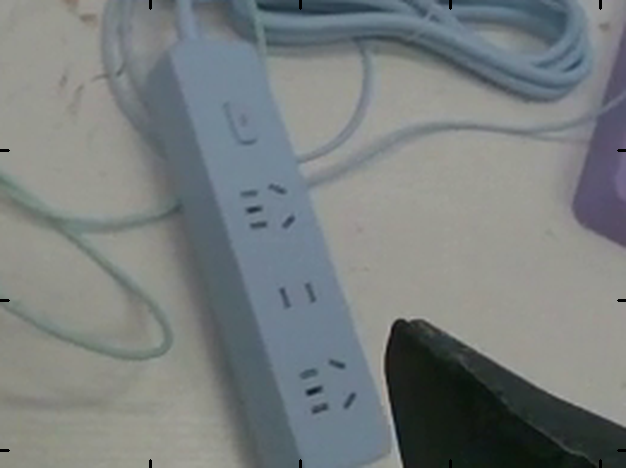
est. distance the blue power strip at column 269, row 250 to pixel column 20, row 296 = 0.097 m
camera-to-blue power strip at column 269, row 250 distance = 0.351 m
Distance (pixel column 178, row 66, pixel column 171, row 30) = 0.058 m
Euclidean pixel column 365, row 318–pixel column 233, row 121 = 0.098 m
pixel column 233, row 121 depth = 0.363 m
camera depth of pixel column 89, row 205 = 0.370 m
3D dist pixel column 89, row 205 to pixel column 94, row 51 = 0.071 m
